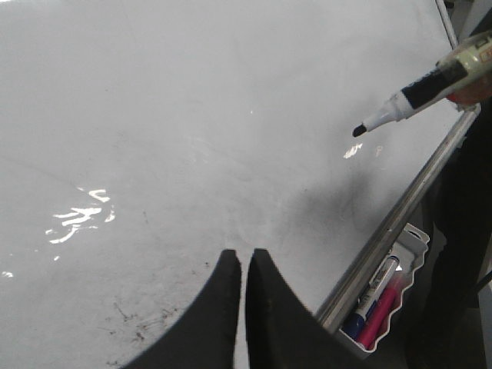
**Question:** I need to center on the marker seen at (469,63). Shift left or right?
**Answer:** Right

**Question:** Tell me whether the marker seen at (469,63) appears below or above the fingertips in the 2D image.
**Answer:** Above

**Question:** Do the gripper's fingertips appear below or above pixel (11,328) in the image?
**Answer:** Above

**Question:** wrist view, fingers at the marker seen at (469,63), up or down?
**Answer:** Up

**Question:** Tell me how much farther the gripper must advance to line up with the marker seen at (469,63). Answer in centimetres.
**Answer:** 9.1 centimetres

